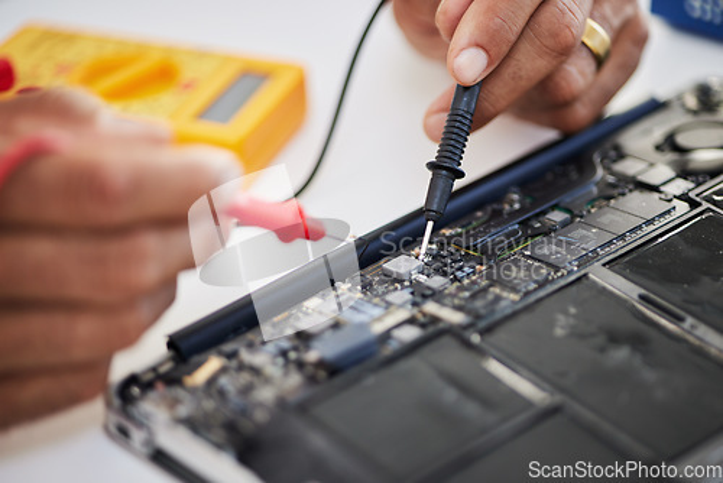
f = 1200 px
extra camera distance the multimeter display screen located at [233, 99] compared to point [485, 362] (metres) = 0.17
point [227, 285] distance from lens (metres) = 0.43
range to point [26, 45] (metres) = 0.61
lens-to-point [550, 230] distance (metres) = 0.44
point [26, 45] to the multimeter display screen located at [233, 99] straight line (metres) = 0.13
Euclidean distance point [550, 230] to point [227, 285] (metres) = 0.12
